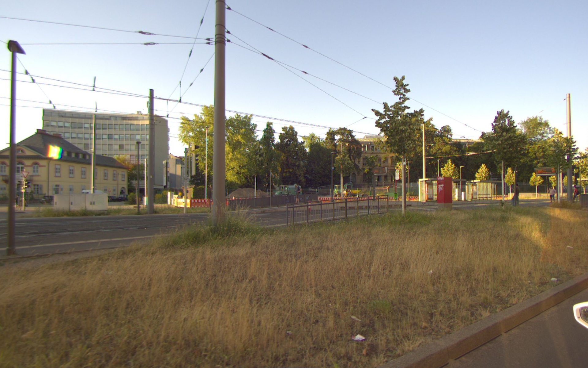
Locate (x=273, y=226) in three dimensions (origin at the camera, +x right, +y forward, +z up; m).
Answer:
(-0.85, 10.95, -1.40)

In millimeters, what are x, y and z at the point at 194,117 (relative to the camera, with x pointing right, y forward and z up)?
(-25358, 75133, 16383)

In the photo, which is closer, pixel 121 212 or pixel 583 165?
pixel 121 212

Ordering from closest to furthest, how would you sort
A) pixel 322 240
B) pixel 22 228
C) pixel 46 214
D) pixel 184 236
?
pixel 184 236
pixel 322 240
pixel 22 228
pixel 46 214

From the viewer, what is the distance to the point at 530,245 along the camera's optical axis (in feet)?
25.0

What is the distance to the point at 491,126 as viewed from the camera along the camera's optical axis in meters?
18.8

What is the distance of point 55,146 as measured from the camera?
67.0 meters

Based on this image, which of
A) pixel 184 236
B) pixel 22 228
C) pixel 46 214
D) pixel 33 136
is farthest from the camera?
pixel 33 136

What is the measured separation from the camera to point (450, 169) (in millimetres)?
41815

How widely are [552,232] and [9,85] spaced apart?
1566cm

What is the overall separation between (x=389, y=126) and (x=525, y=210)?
35.4ft

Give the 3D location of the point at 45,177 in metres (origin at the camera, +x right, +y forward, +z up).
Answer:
(-51.49, 61.90, 1.70)

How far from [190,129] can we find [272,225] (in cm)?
6292

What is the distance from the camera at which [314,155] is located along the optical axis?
76844mm

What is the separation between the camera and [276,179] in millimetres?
71367

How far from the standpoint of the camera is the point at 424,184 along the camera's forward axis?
1460 inches

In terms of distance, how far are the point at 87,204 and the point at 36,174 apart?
57.5 m

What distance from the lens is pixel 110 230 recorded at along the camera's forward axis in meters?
10.2

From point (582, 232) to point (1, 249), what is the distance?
15789mm

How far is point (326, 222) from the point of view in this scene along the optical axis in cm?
1146

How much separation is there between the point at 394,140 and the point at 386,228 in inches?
195

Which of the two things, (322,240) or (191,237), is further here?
(322,240)
